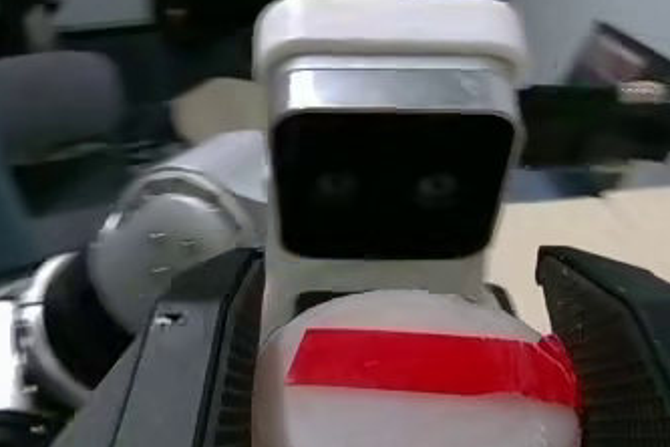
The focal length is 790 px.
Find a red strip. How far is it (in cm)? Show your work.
Location: (379, 359)
Endpoints: (299, 350), (573, 373)
Size in the image = sqrt((573 - 299)^2 + (373 - 350)^2) = 275 px
True size ≈ 3.1 cm
Depth = focal length * true size / size in the image = 790 * 3.1 / 275 = 8.9 cm
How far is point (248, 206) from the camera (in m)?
0.248
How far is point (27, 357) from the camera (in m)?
0.300
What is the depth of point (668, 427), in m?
0.067
